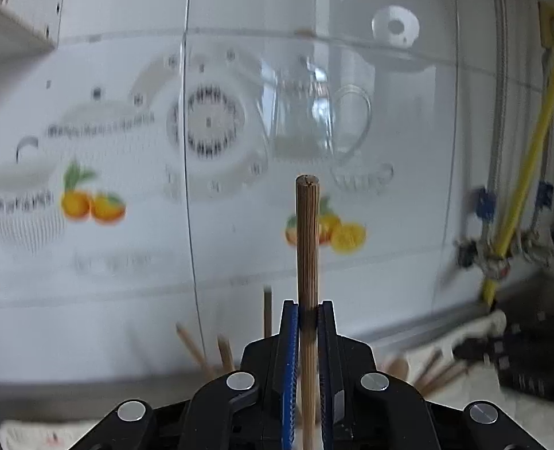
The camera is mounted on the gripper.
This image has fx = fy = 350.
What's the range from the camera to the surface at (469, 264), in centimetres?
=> 46.6 cm.
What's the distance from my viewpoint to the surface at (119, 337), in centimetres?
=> 34.5 cm.
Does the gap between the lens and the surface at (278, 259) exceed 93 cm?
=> Nope.
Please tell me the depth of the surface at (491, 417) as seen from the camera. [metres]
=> 0.058 m.
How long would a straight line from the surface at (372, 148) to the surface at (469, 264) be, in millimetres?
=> 248 mm.
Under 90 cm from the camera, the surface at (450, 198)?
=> Yep.
